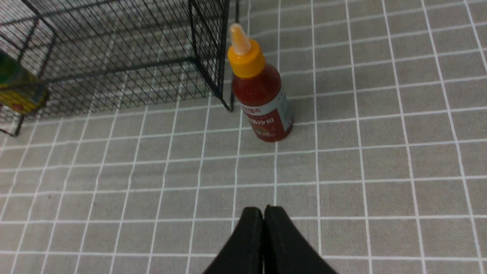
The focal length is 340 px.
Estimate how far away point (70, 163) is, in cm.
50.4
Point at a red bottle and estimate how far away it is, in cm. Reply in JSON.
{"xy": [262, 99], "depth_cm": 34.0}
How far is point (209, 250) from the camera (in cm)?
39.4
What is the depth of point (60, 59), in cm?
59.8
